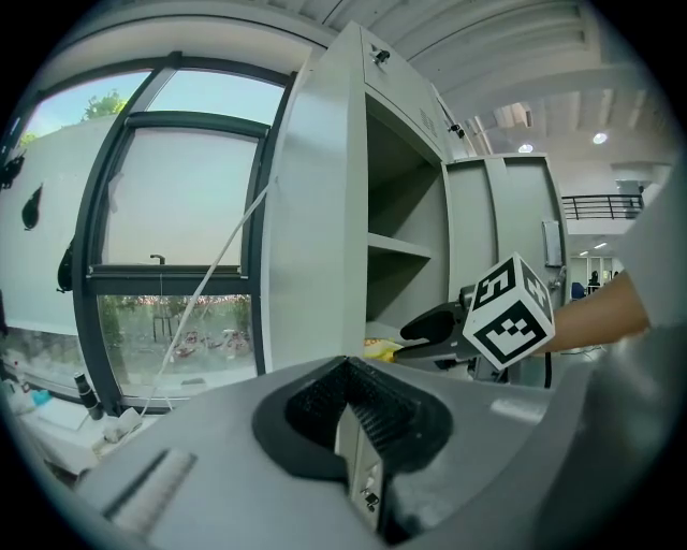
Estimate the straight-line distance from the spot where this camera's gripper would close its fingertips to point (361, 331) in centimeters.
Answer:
4.7

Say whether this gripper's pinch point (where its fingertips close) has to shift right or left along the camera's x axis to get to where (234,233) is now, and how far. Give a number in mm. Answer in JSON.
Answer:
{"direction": "left", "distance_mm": 342}

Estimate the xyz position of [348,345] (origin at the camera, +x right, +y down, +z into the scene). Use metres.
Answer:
(0.003, 0.066, 0.148)

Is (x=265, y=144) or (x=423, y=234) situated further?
(x=265, y=144)

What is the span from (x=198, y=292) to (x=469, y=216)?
0.704 m

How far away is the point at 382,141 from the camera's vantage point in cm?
26.4

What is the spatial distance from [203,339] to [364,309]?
3.233ft

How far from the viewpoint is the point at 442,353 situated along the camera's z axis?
0.523 ft

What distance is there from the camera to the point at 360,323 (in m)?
0.156

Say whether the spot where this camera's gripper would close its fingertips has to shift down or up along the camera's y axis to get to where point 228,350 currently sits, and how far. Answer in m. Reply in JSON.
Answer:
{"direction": "down", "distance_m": 0.361}

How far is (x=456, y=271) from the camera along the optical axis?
0.306 meters

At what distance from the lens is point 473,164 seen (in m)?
0.260

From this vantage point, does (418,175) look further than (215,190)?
No

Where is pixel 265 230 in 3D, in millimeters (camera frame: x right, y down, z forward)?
(-361, -209, 678)

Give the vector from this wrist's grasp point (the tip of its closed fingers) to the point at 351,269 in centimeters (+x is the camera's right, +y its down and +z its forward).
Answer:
(-0.2, -6.0, 3.9)

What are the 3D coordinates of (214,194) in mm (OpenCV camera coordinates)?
(-633, -394, 608)

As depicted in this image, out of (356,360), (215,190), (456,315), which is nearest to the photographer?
(356,360)

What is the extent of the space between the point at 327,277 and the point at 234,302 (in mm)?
812

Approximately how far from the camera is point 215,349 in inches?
28.00

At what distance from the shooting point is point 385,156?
31.7 cm

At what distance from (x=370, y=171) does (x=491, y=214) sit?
1.019 feet

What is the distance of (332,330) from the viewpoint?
0.519 feet

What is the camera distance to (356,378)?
93 millimetres

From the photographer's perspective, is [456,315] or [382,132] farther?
[382,132]

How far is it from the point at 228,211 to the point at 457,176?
0.905 meters

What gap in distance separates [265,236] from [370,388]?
2.420 feet

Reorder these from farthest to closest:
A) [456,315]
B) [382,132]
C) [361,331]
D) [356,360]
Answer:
1. [382,132]
2. [456,315]
3. [361,331]
4. [356,360]
